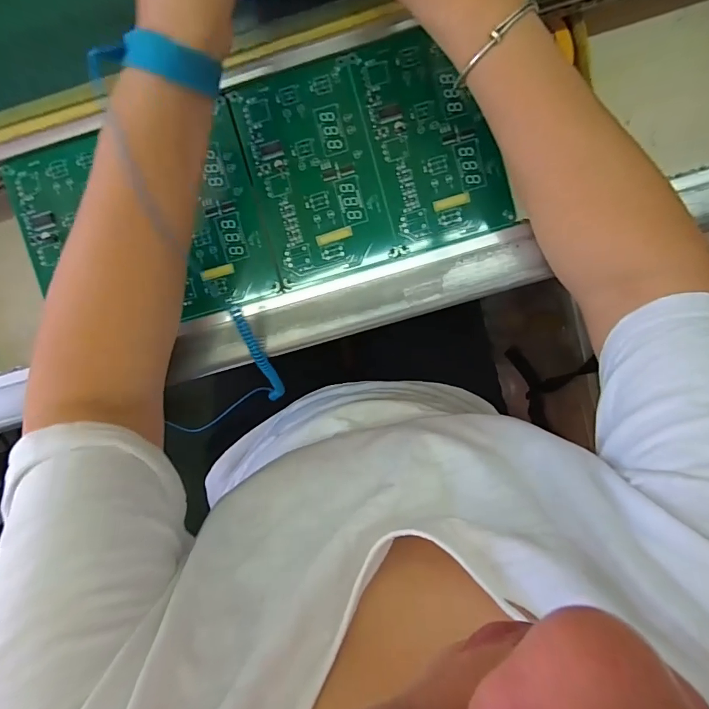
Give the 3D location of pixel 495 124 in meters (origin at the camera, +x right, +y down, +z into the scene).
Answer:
(0.100, -0.163, 0.305)

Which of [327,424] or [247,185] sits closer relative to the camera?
[247,185]

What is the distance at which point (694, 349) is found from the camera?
0.804 feet

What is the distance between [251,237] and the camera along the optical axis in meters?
0.37

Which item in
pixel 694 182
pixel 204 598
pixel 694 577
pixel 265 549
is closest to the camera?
pixel 694 577

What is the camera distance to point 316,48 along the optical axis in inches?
13.92

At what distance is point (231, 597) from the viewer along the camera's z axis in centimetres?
22.7

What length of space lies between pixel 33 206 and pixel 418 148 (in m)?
0.33

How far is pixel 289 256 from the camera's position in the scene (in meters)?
0.37

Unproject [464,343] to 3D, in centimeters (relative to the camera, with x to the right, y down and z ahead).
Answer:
(28.1, -2.8, 110.6)

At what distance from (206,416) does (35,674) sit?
41.1cm

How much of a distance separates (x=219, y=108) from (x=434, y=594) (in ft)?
1.29

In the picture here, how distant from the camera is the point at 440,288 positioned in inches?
14.01

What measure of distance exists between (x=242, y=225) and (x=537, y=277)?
252mm

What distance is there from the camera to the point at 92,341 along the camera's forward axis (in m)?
0.28

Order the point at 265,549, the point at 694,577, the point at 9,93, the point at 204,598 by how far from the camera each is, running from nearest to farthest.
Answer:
1. the point at 694,577
2. the point at 204,598
3. the point at 265,549
4. the point at 9,93

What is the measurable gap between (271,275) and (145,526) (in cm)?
21.3

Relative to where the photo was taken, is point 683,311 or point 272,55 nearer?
point 683,311

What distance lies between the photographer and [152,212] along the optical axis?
0.28 meters

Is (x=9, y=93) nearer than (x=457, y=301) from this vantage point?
No

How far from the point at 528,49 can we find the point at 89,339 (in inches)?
13.32

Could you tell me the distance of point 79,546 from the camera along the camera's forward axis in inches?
8.39

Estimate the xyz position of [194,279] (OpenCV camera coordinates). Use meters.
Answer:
(-0.138, -0.065, 0.370)
